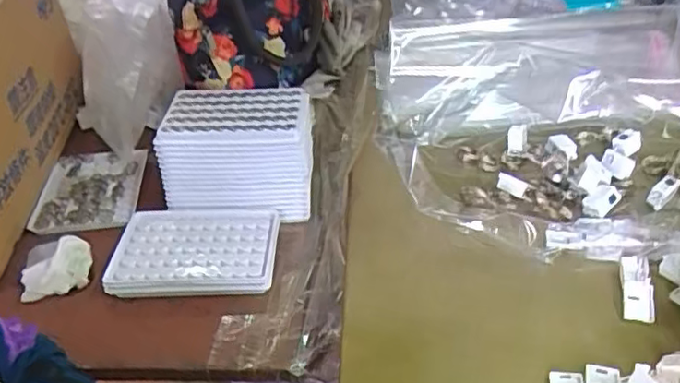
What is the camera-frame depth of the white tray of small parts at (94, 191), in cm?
59.6
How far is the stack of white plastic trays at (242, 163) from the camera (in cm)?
56.6
